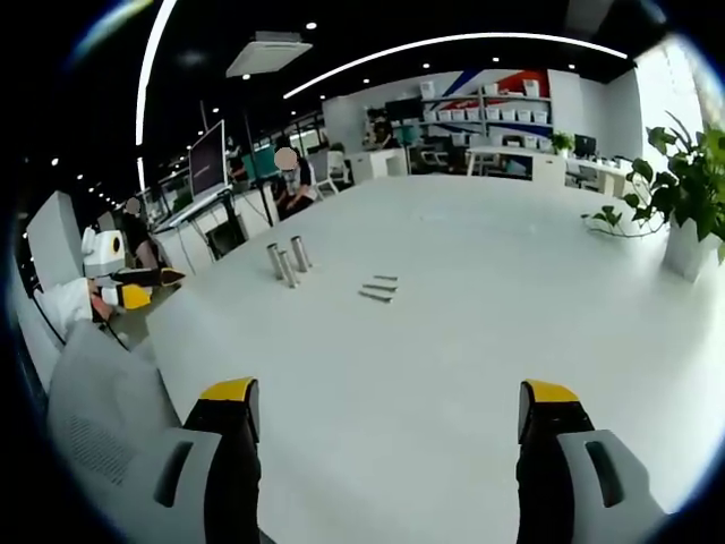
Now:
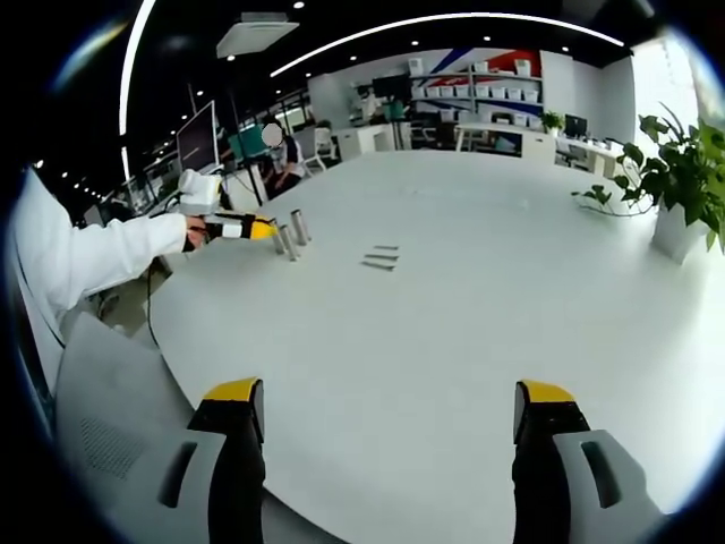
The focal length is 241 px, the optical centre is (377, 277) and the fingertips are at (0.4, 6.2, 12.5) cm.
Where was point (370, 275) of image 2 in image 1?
[368, 305]
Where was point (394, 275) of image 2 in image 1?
[393, 305]
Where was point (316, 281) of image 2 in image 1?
[313, 310]
